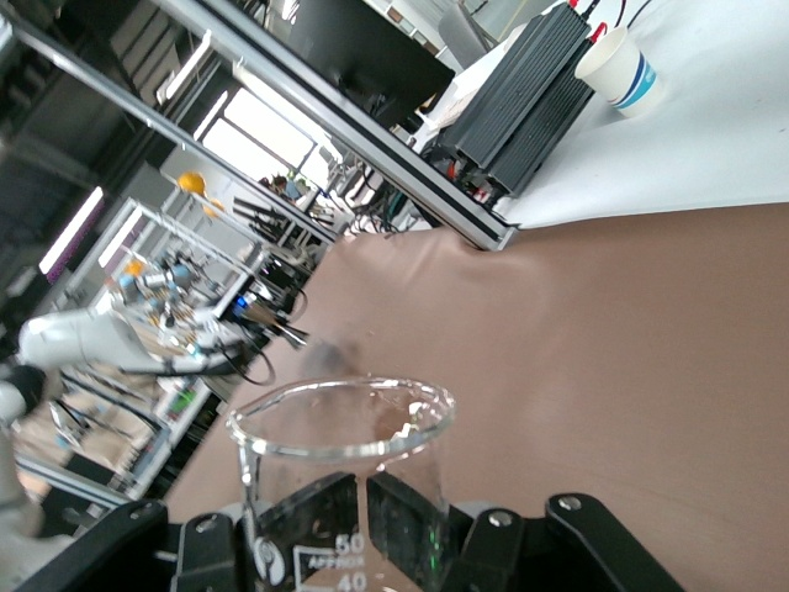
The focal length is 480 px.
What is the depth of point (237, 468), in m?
1.102
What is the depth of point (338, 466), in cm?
9.5
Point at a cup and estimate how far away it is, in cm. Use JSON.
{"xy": [614, 68], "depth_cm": 52.9}
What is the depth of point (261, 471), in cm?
9.8
